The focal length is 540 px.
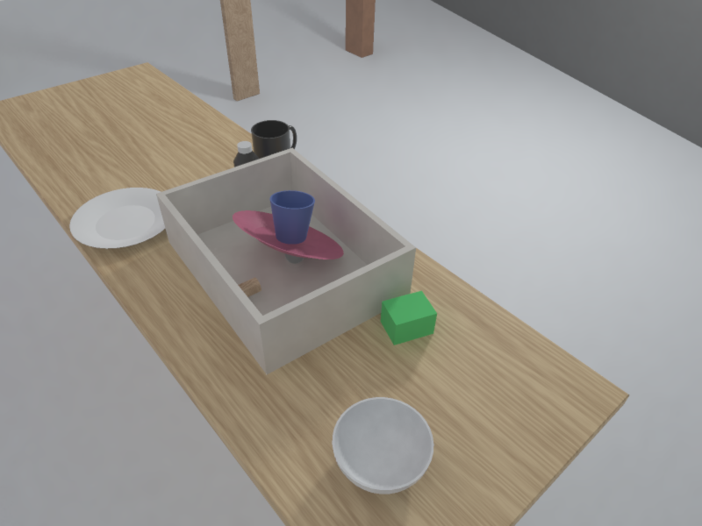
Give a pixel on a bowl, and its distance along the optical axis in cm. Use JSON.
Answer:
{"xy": [383, 444], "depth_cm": 76.6}

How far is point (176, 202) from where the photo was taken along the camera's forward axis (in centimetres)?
103.7

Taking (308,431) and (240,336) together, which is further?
(240,336)

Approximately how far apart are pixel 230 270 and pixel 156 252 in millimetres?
165

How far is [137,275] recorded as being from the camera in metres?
1.02

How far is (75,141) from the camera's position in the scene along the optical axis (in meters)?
1.39

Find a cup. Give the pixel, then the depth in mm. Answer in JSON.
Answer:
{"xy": [290, 218], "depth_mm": 954}

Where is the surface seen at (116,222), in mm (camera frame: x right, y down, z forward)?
(-495, -86, 1135)

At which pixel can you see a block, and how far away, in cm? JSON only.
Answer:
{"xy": [408, 317], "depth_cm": 88.4}

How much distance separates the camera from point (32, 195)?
226.5cm

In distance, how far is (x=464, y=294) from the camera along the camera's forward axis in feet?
3.27

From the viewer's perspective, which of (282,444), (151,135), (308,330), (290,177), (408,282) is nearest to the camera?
(282,444)

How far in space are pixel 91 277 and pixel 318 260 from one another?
1207 mm

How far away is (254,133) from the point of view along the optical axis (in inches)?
49.21

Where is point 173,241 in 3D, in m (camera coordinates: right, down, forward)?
(-0.349, -0.042, 1.057)

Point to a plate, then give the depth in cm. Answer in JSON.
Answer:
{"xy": [267, 233], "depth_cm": 101.3}

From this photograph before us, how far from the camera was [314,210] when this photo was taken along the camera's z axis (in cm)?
115.0

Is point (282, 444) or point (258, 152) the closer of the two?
point (282, 444)

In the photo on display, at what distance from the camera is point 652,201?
2.31 m

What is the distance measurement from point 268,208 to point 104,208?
13.87 inches

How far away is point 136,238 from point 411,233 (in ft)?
4.05
